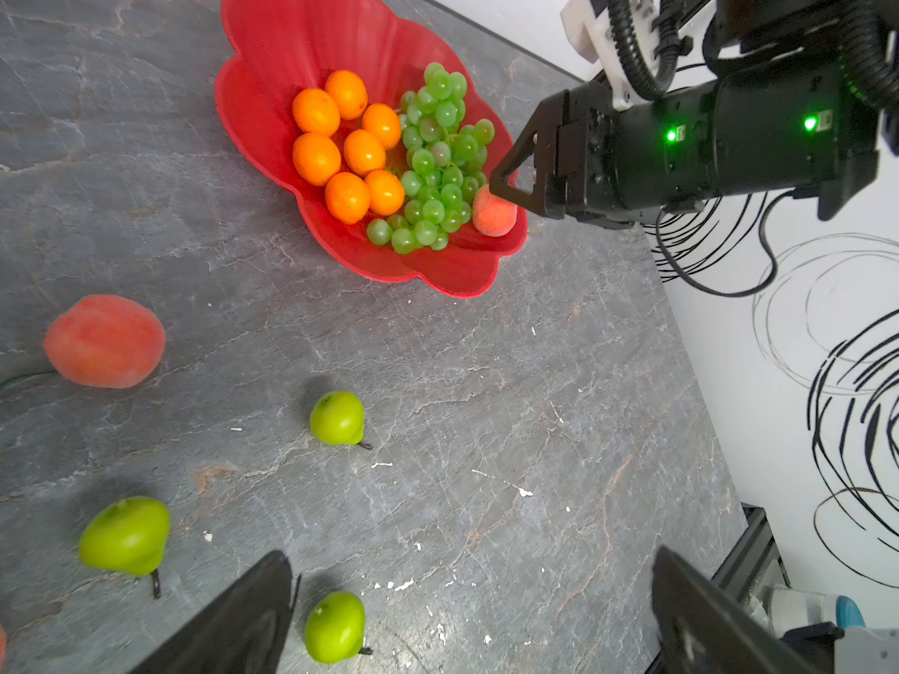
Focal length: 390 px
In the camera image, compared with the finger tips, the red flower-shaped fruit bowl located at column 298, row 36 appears higher.
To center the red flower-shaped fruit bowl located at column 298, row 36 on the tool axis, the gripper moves 12.7 cm to the left and 15.1 cm up.
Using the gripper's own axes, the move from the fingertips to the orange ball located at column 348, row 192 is 8.6 cm to the left, 5.5 cm up and 23.2 cm forward.
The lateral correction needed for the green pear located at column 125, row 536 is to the left.
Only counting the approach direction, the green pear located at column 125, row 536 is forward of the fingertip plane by 5.5 cm.
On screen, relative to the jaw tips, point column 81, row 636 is lower.
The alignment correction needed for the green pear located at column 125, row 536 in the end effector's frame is 14.8 cm to the left and 5.5 cm down.
